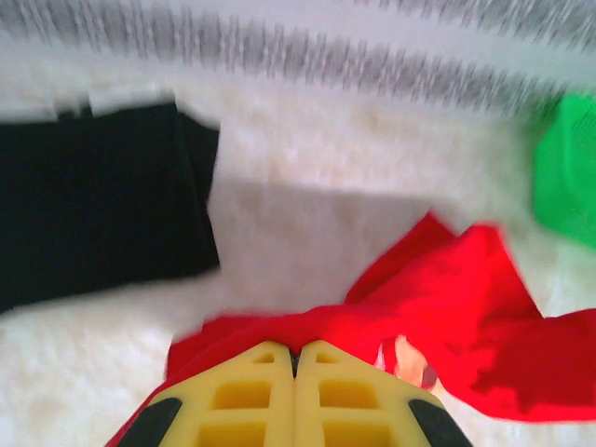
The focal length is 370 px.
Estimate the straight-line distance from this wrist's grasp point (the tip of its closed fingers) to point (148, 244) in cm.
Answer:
32.2

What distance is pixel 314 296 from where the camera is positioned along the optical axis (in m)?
0.440

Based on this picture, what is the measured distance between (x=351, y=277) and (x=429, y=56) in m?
0.343

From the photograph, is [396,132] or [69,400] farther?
[396,132]

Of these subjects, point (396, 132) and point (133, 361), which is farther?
point (396, 132)

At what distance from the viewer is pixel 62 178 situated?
37.4 cm

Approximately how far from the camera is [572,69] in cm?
56.3

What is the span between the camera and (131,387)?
1.157 ft

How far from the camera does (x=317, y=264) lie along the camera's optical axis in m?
0.460

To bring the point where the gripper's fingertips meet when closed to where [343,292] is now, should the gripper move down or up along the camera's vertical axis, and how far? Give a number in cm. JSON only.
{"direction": "down", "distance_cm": 4.7}

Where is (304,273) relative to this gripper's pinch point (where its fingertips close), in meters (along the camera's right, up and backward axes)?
(0.015, -0.023, -0.357)

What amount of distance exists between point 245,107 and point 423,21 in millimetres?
270

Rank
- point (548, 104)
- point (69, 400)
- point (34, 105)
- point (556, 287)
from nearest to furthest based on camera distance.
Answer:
point (69, 400) → point (34, 105) → point (556, 287) → point (548, 104)

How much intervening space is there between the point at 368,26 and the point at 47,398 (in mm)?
557

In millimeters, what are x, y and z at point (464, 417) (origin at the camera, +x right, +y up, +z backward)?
(197, -218, -414)

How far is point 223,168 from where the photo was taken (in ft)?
1.617

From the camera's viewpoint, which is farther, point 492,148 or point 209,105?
point 492,148

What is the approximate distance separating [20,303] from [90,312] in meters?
0.061

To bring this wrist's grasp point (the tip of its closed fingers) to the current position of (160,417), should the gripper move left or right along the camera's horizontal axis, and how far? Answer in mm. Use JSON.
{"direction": "left", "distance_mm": 22}

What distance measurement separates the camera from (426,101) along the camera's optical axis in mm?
605

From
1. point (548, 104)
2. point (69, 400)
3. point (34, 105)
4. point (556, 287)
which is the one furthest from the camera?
point (548, 104)

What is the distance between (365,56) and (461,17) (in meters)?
0.131

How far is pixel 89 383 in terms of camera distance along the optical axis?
346mm

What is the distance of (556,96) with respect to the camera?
60.9cm

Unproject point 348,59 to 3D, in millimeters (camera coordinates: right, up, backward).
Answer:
(82, 242, -527)

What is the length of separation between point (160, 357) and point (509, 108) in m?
0.666

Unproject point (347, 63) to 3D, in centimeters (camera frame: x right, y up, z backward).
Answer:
(8.2, 23.8, -53.4)
